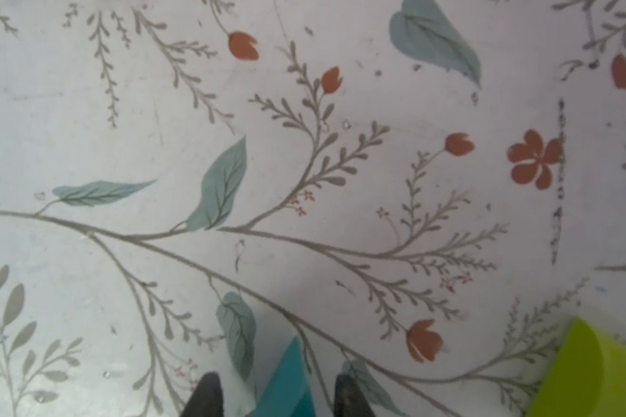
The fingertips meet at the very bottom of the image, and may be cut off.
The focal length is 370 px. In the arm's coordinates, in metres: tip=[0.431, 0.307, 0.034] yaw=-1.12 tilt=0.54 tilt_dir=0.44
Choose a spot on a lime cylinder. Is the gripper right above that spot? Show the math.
Lime cylinder: pixel (614, 413)
Where the gripper would land: (280, 380)
Gap right in the picture ≈ 0.085 m
Gap up in the picture ≈ -0.002 m
Picture right, in the arm's axes = (cos(yaw), sin(yaw)) = (cos(-1.12), sin(-1.12)) = (0.436, -0.900)
Picture up, in the arm's axes = (-sin(yaw), cos(yaw)) = (0.900, 0.436)
Move = gap right * picture right + gap up * picture up = 0.085 * (0.436, -0.900) + (-0.002) * (0.900, 0.436) = (0.035, -0.077) m
Target = tip + move = (0.431, 0.307) + (0.035, -0.077) = (0.466, 0.230) m
Distance to move = sqrt(0.035^2 + (-0.077)^2) = 0.085 m
Lined up (within 0.02 m)? 0.085 >= 0.02, so no
